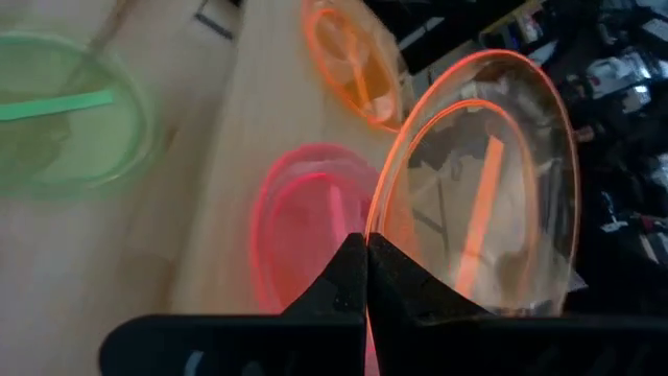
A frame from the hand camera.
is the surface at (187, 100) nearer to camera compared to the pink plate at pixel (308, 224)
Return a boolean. False
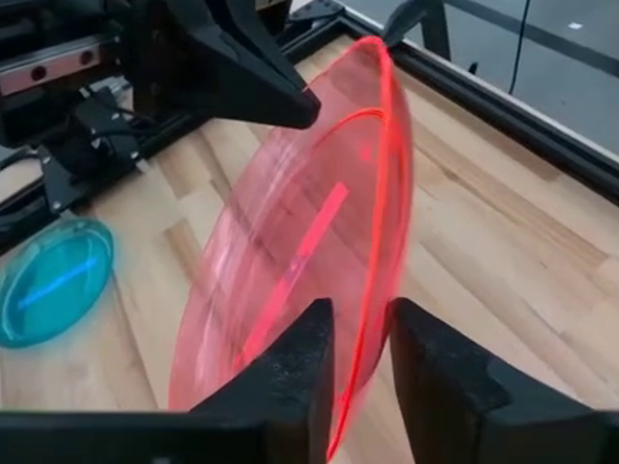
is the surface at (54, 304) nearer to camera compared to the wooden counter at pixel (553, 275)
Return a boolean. False
